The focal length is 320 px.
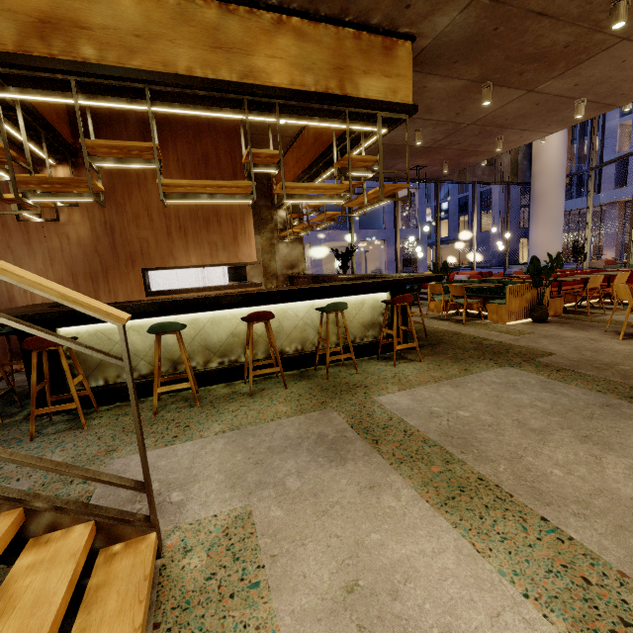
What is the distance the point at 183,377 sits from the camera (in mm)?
3838

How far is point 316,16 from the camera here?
4008 mm

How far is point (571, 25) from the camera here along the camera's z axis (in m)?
4.53

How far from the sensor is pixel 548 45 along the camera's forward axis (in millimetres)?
4930

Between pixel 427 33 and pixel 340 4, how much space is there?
1423mm

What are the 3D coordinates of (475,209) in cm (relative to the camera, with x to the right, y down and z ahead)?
(688, -465, 1373)

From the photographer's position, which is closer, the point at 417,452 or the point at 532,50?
the point at 417,452

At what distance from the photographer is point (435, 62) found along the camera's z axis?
5180mm

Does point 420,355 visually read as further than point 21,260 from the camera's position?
No

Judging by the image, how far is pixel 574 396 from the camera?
3178 mm

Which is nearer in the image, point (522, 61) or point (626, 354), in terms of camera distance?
point (626, 354)

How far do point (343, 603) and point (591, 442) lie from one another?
7.35 ft

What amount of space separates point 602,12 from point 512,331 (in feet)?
15.5

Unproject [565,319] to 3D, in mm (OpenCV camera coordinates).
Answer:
(5179, 72, 6590)

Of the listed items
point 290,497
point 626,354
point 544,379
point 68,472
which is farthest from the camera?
point 626,354

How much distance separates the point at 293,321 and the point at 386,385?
1610 mm

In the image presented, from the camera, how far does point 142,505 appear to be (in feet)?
6.79

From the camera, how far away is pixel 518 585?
141 centimetres

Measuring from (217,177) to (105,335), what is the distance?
3.95 meters

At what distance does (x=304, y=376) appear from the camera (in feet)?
14.1

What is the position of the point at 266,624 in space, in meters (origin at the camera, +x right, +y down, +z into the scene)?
(-0.21, 1.29, 1.33)

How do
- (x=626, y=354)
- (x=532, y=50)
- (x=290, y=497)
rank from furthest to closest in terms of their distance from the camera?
(x=532, y=50) → (x=626, y=354) → (x=290, y=497)

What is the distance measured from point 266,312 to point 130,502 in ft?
7.09
